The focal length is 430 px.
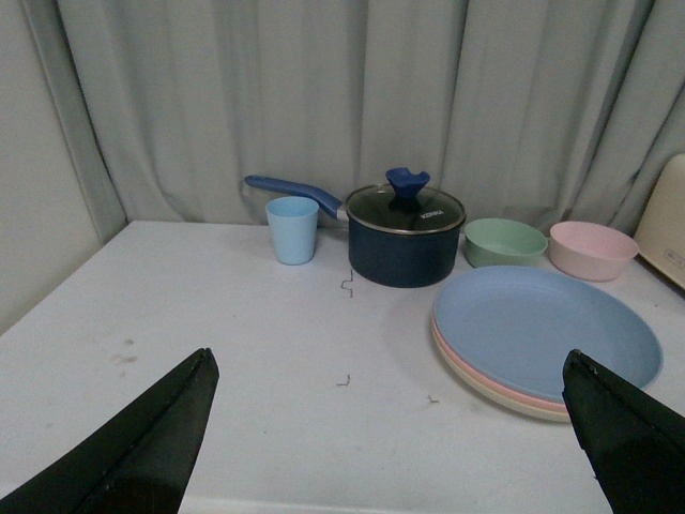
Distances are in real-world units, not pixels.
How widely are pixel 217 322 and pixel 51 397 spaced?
179 millimetres

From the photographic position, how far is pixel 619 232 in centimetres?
66.3

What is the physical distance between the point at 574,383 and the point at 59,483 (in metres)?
0.100

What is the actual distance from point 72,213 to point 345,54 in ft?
1.472

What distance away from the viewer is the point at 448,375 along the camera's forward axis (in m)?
0.447

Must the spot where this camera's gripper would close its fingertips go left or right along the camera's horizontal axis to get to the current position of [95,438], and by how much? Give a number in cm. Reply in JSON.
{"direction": "left", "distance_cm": 5.0}

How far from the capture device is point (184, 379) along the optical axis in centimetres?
8.5

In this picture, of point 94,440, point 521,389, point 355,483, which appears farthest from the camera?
point 521,389

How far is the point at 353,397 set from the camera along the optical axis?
1.380ft

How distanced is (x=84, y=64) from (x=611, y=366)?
755mm

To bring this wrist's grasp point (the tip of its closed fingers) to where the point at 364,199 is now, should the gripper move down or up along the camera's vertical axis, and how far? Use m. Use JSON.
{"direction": "up", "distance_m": 0.113}

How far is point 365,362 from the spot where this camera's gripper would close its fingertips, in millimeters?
370

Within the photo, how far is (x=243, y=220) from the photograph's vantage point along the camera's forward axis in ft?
2.432

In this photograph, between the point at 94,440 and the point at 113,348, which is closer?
the point at 94,440

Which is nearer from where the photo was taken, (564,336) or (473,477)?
(473,477)

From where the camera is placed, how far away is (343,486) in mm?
343

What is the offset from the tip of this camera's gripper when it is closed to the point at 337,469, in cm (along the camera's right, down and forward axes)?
(-1.3, 15.1, 25.3)

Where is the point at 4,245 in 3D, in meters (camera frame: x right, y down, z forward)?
(-0.401, -0.021, 0.503)

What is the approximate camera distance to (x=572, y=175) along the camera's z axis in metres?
0.640

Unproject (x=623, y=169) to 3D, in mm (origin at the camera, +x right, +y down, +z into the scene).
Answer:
(422, -140, 636)

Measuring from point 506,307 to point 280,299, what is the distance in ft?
0.938

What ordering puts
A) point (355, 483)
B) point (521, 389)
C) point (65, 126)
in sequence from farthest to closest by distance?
point (65, 126) > point (521, 389) > point (355, 483)

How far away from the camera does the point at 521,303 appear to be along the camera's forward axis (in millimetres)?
533

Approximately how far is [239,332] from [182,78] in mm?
361

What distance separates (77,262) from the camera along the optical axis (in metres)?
0.632

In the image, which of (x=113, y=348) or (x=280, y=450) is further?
(x=113, y=348)

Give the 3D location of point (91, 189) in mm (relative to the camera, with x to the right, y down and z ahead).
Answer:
(-383, -113, 646)
